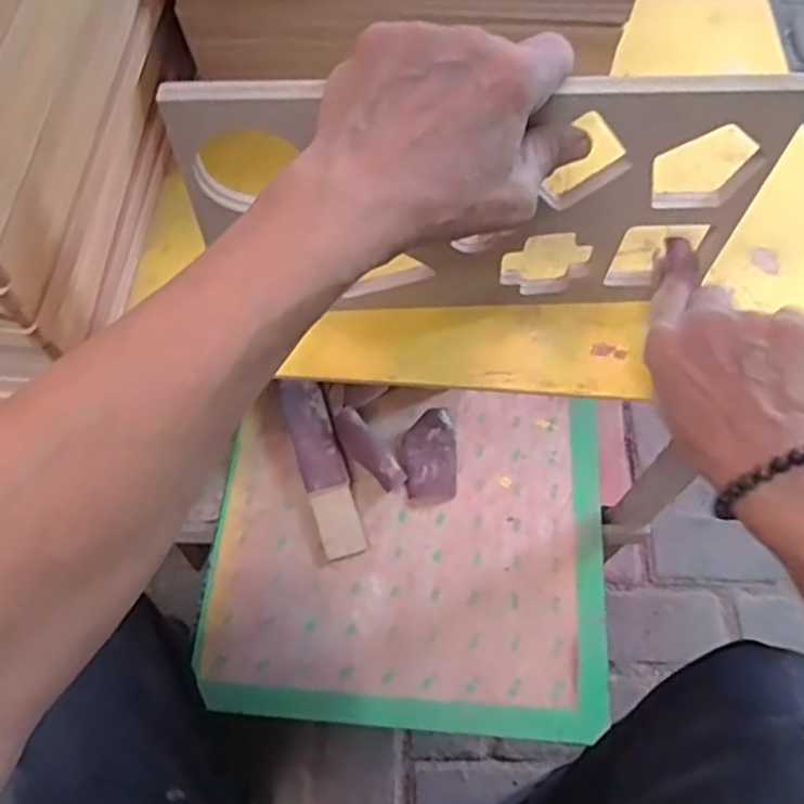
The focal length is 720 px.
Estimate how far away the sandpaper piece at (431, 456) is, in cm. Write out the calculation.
Opposite edges: (428, 409), (434, 504)
Real span ~ 10.4 cm
Span in the image = sqrt((434 - 428)**2 + (504 - 409)**2) = 95 px
Distance from the camera = focal length * real span / span in the image = 720 * 10.4 / 95 = 78.8 cm
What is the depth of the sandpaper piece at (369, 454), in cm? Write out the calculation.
Opposite edges: (334, 413), (401, 488)
Real span ~ 10.7 cm
Span in the image = sqrt((401 - 334)**2 + (488 - 413)**2) = 101 px
Distance from the camera = focal length * real span / span in the image = 720 * 10.7 / 101 = 76.3 cm
